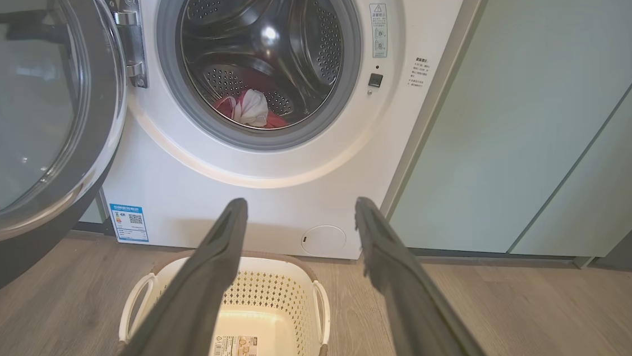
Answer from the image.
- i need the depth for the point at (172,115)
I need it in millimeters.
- Approx. 494 mm.
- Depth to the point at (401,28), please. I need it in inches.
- Approx. 17.3 in.
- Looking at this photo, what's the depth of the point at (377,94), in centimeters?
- Approx. 50.9 cm.
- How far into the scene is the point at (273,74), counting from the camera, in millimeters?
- Approx. 481 mm.
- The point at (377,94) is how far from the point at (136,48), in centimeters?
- Approx. 41.3 cm.
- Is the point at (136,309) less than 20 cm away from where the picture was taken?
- No.
